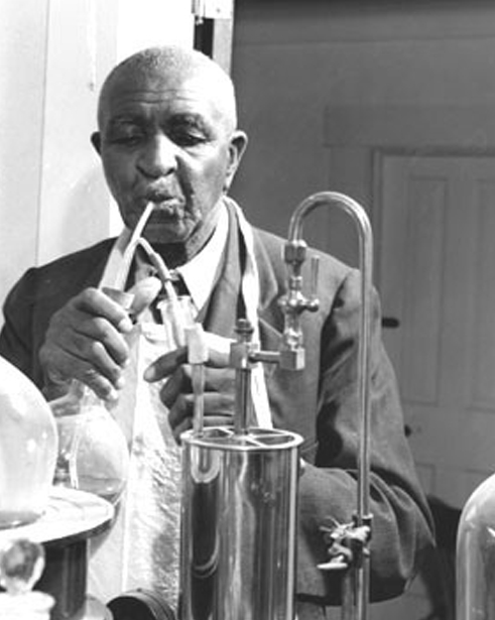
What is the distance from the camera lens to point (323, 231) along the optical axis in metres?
3.39

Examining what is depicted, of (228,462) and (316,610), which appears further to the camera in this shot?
(316,610)

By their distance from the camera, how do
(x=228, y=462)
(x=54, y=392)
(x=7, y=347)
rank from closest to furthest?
(x=228, y=462)
(x=54, y=392)
(x=7, y=347)

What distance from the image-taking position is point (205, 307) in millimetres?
1628

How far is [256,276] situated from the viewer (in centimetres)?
166

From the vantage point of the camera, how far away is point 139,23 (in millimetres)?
1913

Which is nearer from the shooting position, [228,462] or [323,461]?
[228,462]

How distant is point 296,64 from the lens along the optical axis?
3789 mm

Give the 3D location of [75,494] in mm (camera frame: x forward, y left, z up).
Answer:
(1179, 158, -169)

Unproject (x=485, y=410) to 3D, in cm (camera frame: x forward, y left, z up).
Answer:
(373, -69, -29)

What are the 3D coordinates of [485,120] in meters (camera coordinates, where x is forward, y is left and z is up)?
(3.65, -0.68, 0.54)

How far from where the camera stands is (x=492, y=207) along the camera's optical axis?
3682 mm

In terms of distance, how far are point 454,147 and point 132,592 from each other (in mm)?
2692

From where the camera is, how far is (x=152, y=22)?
1.93m

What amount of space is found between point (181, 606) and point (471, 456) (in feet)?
9.05

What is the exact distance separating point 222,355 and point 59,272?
0.47 meters

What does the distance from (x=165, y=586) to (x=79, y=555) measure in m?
0.52

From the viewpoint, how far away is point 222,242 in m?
1.67

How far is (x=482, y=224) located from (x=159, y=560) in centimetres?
232

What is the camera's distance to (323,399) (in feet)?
5.33

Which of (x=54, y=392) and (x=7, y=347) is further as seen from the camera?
(x=7, y=347)

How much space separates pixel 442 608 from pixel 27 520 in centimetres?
280

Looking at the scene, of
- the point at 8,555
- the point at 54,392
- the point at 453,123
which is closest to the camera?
the point at 8,555
